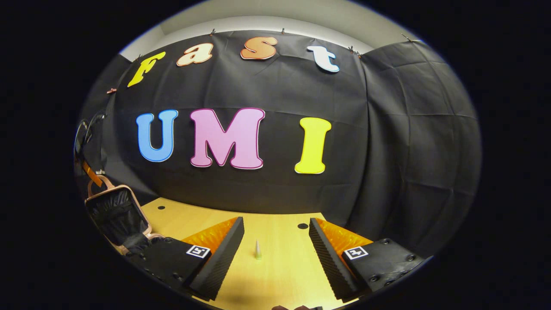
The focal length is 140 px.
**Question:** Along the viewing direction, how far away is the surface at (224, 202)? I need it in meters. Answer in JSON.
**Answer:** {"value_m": 0.689}

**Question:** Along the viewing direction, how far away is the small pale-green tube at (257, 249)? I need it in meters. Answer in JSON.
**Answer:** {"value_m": 0.373}

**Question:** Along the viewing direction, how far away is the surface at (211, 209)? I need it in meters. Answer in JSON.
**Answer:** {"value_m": 0.720}

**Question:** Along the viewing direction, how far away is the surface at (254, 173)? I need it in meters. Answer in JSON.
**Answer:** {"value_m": 0.645}

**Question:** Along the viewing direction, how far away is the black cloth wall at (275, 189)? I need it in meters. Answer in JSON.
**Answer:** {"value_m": 0.678}

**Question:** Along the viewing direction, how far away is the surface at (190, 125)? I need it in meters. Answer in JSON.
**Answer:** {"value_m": 0.558}

